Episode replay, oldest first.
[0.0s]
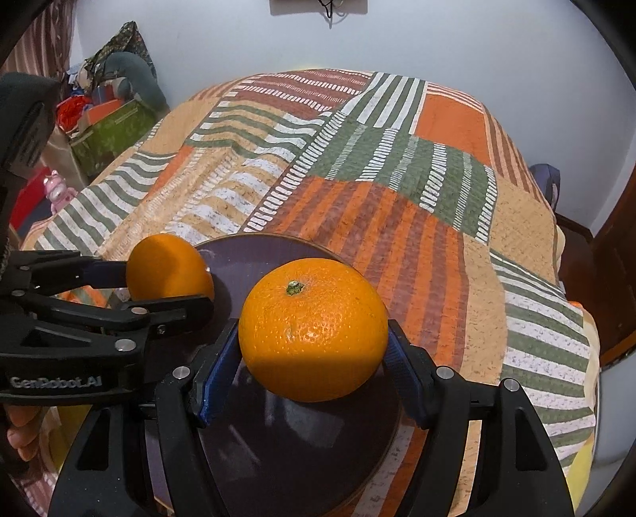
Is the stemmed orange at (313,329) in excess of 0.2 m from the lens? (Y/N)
N

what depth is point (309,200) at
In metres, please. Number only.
0.217

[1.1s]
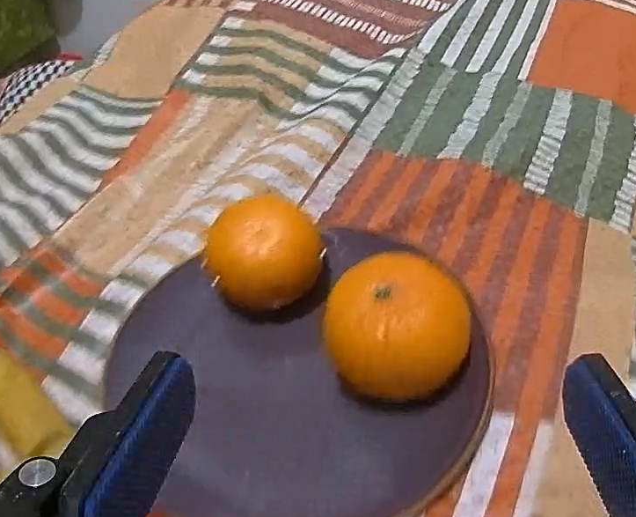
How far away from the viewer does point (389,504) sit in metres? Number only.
0.206

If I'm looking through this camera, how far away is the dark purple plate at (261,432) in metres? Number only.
0.252

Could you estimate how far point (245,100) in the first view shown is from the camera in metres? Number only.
0.300

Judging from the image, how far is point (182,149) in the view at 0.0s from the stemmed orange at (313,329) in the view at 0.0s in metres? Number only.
0.328

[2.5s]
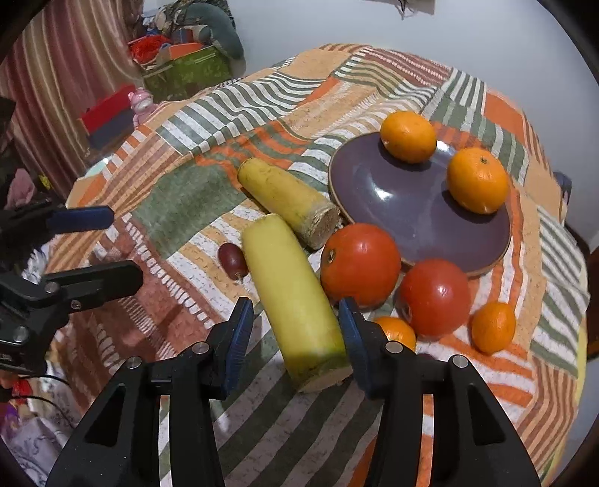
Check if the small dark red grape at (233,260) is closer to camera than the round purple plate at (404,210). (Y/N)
Y

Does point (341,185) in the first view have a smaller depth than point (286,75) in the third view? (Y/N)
Y

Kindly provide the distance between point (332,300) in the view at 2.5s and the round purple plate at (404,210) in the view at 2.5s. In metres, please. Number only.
0.112

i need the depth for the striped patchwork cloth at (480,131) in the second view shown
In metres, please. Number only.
0.387

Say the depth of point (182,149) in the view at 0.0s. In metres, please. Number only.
0.286

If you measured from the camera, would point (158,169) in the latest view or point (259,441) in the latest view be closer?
point (259,441) in the latest view

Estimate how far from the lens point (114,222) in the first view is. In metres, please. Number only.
0.239

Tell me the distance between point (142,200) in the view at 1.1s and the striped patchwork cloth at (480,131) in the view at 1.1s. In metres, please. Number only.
0.256

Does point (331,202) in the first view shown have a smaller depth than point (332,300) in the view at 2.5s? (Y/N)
N

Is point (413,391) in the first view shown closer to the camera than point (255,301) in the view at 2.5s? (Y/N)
Y

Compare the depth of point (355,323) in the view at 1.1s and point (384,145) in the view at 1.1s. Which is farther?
point (384,145) in the view at 1.1s

